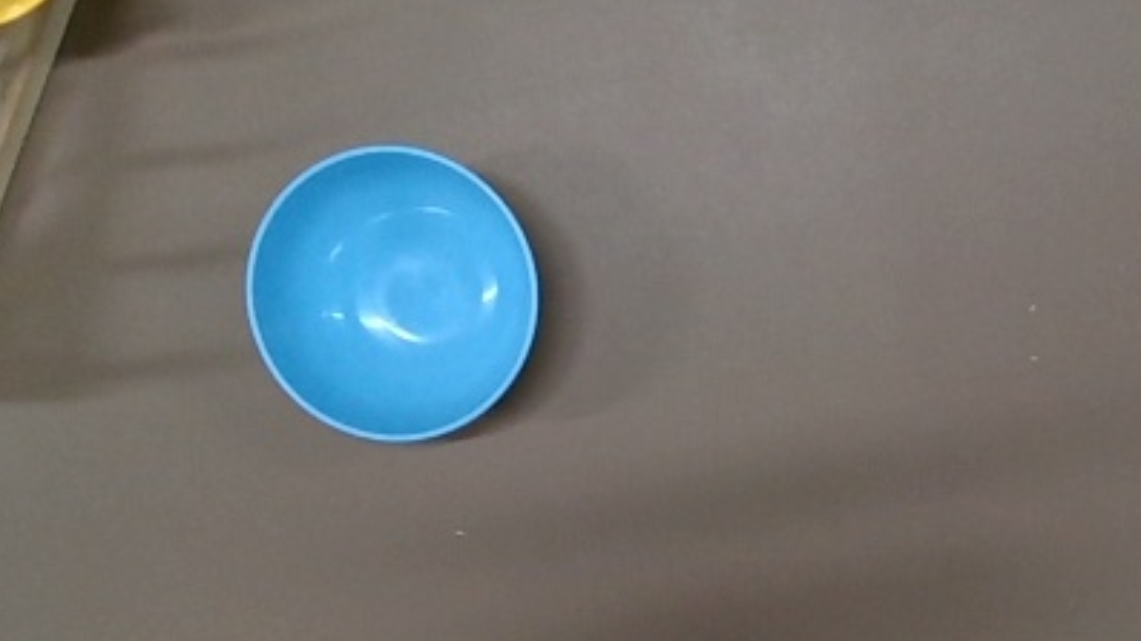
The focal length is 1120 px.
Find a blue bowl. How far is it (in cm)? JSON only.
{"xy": [392, 271], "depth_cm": 54.7}
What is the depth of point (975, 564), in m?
0.564
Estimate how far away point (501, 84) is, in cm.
54.8
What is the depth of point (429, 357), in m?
0.551
